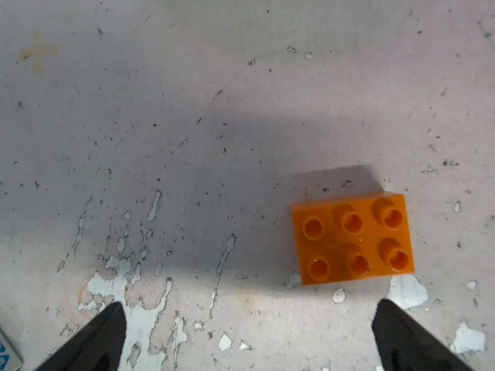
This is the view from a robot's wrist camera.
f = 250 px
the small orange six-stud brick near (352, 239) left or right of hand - Right.
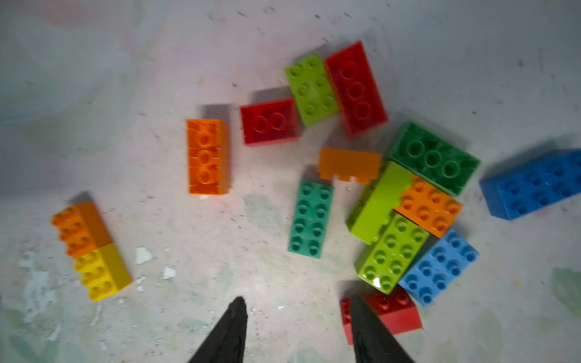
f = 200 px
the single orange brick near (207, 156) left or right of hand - Left.
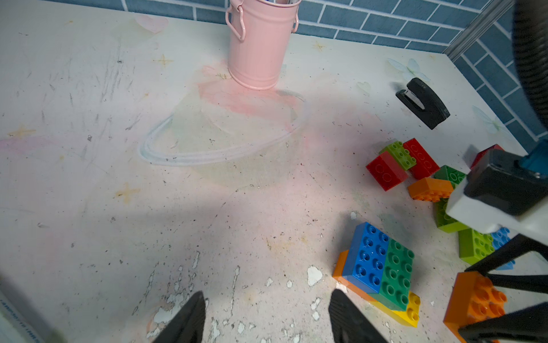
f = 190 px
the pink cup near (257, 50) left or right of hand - Left.
